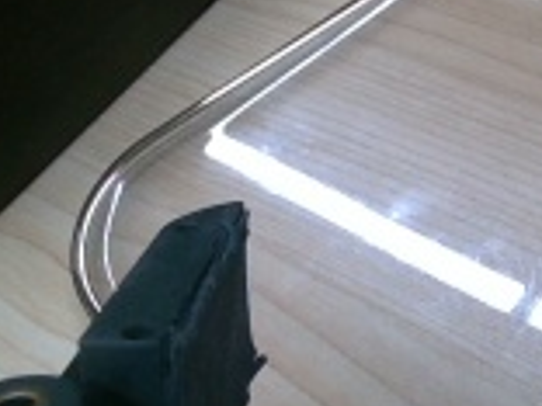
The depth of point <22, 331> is 8.2 inches.
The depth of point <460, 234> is 7.4 inches.
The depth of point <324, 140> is 8.5 inches.
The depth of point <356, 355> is 7.0 inches.
